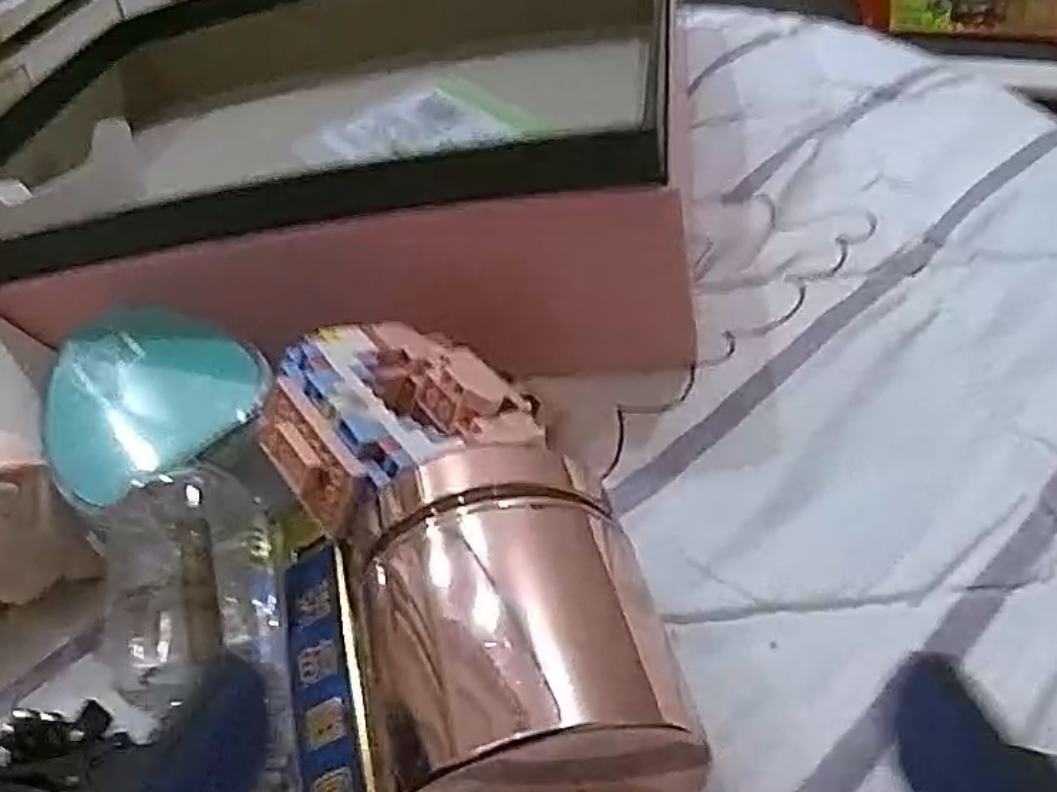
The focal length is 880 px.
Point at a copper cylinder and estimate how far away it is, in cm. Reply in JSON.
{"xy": [541, 737], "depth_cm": 10.1}
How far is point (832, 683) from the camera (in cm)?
13.6
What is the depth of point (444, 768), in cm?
10.1
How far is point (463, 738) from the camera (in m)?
0.102
